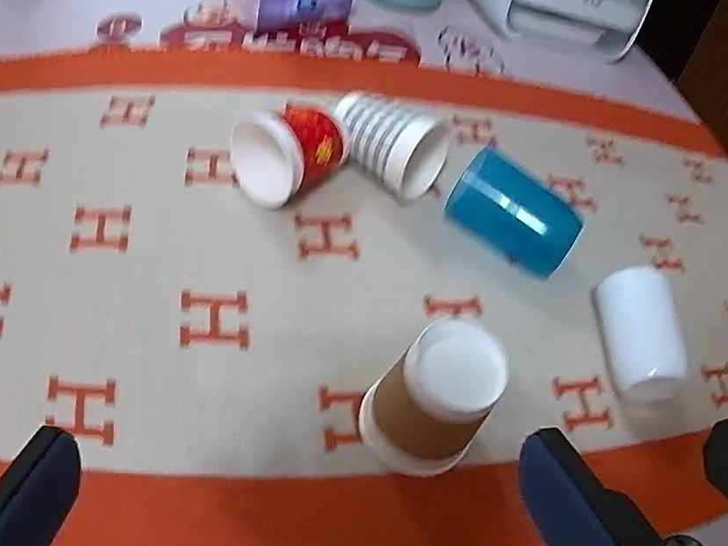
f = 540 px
In a swap of the white cup at (642, 335) and the brown paper cup at (428, 406), is the brown paper cup at (428, 406)'s trip across the image toward the right or left?
Answer: right
After turning the image a quarter turn counterclockwise, would the red cup at (283, 153) sit below or above the white cup at (642, 335)?
Answer: below
Looking through the camera, which side of the red cup at (283, 153) does the brown paper cup at (428, 406) not sit on, right or left?
Answer: left
Reading the image from its top edge downward, does the white cup at (642, 335) come before the red cup at (283, 153)?
Answer: no
If a depth map placed the red cup at (283, 153) at the distance where the brown paper cup at (428, 406) really is, would the mapped distance for the red cup at (283, 153) be too low or too high?
Answer: too low
